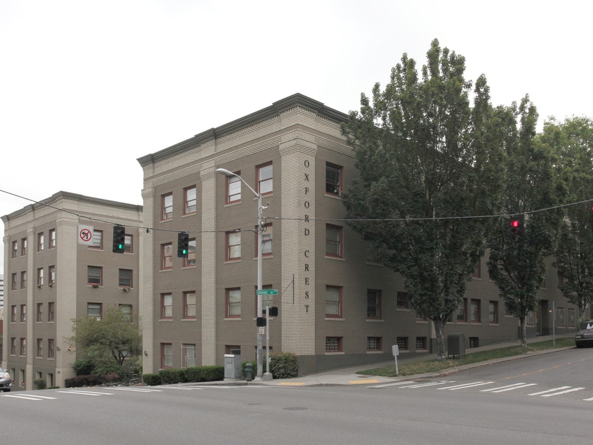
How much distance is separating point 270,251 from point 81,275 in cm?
2736

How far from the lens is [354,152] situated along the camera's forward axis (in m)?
32.2

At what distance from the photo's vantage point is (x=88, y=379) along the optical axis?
1796 inches

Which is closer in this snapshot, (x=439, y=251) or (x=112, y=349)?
(x=439, y=251)

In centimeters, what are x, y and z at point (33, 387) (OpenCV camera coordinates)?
(-2283, 1428, 5315)

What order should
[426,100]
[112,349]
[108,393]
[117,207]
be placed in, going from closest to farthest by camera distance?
[108,393]
[426,100]
[112,349]
[117,207]

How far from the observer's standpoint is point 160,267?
37901 millimetres

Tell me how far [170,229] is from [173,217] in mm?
751

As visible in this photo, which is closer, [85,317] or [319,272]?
[319,272]

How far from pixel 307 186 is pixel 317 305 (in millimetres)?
5799

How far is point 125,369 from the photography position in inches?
1757

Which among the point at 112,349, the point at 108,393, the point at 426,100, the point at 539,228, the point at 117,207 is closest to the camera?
the point at 108,393

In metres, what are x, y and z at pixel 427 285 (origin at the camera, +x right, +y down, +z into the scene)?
(6.01, 2.91, 27.58)

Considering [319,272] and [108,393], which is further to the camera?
[319,272]

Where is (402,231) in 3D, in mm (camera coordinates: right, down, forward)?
(4838, 409, 27414)

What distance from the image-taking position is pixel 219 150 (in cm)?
3439

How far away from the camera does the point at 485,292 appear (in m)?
41.6

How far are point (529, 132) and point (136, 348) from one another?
103 feet

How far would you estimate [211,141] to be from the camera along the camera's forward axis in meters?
34.8

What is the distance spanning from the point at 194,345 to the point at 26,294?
93.2 feet

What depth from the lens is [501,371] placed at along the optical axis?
26.0 meters

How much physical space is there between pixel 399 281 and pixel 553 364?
369 inches

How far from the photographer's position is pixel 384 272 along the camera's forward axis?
109 ft
